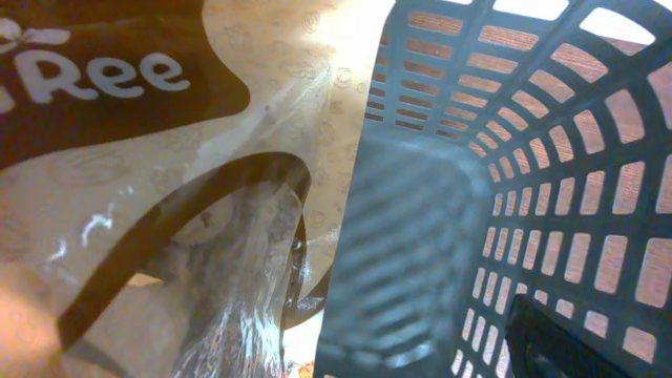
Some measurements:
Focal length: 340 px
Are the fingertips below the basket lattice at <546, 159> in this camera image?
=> Yes.
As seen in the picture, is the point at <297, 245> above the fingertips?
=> Yes.
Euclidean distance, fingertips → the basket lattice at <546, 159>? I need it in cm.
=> The fingertips are 18.8 cm from the basket lattice at <546, 159>.
